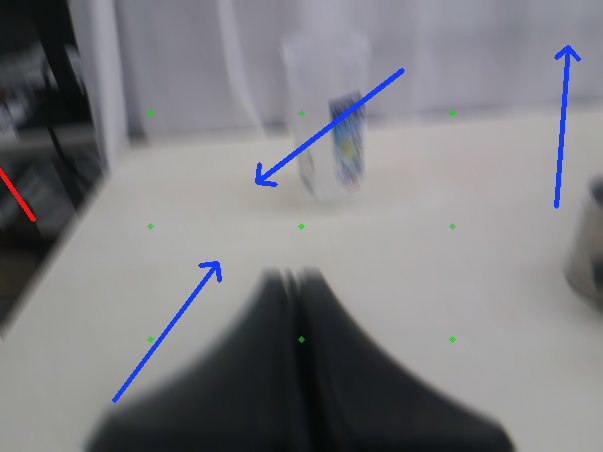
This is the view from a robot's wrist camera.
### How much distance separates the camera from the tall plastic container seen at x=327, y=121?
17.3 in

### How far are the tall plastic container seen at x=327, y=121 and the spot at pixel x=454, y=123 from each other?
11.7 in

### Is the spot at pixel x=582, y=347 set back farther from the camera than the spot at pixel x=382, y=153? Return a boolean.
false

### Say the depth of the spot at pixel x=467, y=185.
20.3 in

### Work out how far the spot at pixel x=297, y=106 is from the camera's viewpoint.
17.8 in

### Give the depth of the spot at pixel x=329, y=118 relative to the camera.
17.2 in

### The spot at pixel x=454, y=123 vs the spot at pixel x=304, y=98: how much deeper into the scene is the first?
8.9 in

